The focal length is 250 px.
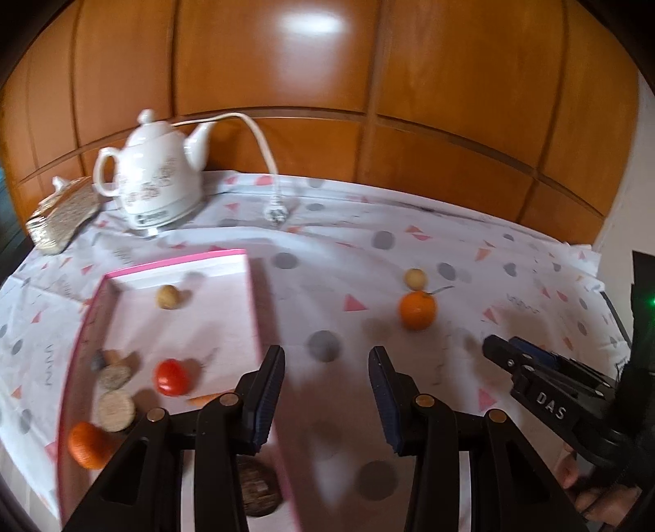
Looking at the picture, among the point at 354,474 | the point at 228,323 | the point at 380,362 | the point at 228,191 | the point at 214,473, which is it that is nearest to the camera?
the point at 214,473

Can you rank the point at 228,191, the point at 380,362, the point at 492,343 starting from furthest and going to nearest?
the point at 228,191
the point at 492,343
the point at 380,362

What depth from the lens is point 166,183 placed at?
0.949ft

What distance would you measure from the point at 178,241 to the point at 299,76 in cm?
32.7

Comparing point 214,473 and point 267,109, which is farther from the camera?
point 267,109

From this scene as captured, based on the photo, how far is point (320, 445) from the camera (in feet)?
0.49

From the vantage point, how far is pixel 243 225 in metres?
0.34

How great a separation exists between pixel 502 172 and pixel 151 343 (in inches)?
24.46

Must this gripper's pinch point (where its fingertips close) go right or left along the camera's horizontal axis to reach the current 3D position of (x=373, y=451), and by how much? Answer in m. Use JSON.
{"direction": "right", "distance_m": 0.035}

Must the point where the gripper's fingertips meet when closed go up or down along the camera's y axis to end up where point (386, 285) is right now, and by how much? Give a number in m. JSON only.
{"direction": "up", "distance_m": 0.034}

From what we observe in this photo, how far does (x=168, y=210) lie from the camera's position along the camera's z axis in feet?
1.04

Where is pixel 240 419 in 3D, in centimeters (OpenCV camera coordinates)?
(-2.7, 4.4, 7.0)

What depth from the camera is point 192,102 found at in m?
0.33

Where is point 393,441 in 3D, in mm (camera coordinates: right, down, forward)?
(21, 49, 66)

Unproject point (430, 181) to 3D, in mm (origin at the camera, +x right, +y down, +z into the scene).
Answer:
(203, -197, 421)

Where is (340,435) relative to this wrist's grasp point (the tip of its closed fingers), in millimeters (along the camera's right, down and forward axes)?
(12, 73, 27)

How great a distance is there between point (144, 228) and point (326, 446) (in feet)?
1.27

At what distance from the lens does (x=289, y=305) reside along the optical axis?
0.24 metres

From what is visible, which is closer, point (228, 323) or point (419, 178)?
point (228, 323)

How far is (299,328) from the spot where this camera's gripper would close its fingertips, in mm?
95

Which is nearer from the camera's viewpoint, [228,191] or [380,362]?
[380,362]

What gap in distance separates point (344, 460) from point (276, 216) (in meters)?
0.32

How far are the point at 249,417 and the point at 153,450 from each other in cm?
3.4

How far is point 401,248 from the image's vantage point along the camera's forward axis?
0.33m

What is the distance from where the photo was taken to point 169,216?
1.063 ft

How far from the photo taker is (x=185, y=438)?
0.195 feet

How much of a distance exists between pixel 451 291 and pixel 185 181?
1.334 feet
